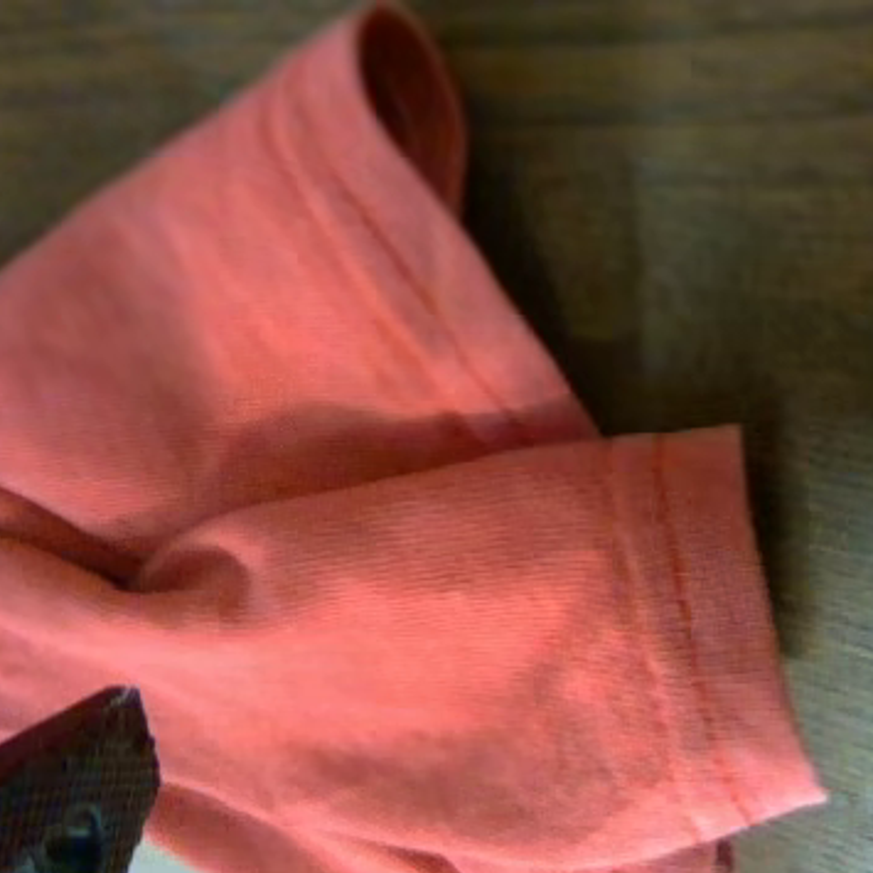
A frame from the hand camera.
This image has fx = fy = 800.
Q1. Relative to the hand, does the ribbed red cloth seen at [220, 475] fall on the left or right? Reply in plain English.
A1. Left, that's it.

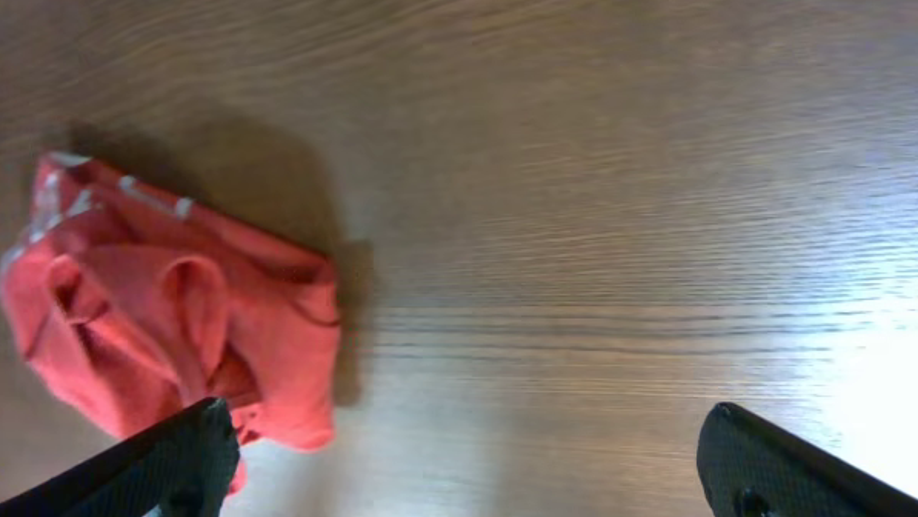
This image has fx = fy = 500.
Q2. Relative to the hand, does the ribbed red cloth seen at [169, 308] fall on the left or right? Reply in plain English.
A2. Left, that's it.

